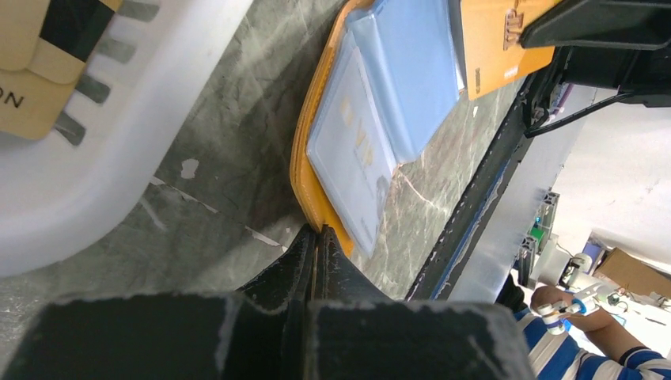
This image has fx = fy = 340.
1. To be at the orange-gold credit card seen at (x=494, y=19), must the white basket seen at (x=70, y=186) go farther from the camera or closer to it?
farther
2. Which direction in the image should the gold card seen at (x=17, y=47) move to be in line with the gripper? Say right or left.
right
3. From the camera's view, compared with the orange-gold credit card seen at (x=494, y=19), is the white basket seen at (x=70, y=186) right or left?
left
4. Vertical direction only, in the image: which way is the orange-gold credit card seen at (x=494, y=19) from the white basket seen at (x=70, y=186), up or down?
up
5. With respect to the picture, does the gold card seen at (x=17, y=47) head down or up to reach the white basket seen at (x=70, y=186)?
down
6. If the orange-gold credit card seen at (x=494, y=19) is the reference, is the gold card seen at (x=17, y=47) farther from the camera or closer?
closer
